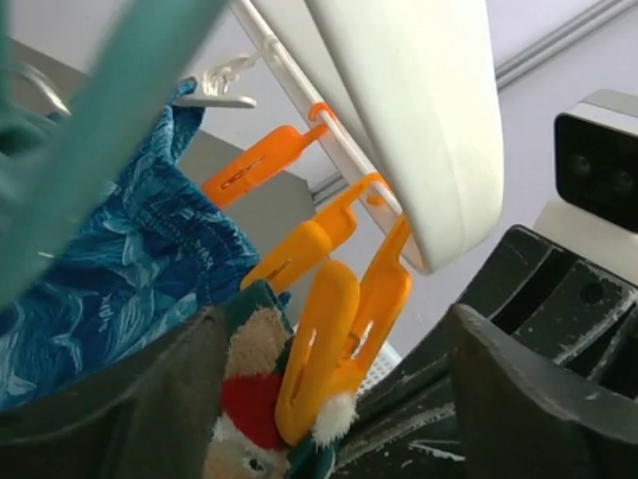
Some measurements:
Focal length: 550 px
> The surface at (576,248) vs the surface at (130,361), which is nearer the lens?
The surface at (130,361)
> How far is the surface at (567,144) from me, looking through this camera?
7.8 inches
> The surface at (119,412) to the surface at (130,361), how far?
0.9 inches
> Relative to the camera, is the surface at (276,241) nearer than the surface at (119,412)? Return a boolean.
False
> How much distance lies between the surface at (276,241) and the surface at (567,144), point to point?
30.0 inches
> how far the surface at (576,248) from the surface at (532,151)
31.5 inches
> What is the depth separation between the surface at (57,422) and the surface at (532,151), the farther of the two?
34.0 inches
